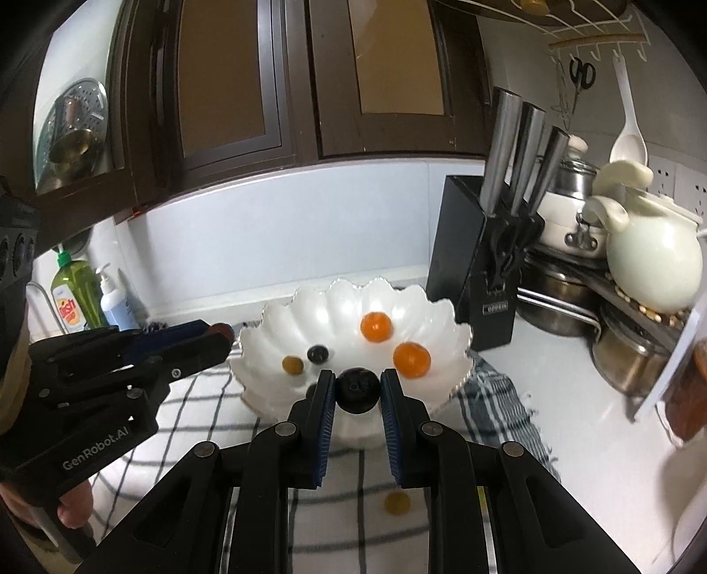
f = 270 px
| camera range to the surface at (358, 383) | 5 inches |
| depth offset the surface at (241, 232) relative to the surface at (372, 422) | 6 inches |
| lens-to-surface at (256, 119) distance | 17 inches |
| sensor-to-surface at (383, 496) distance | 8 inches |
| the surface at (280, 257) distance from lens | 18 inches |
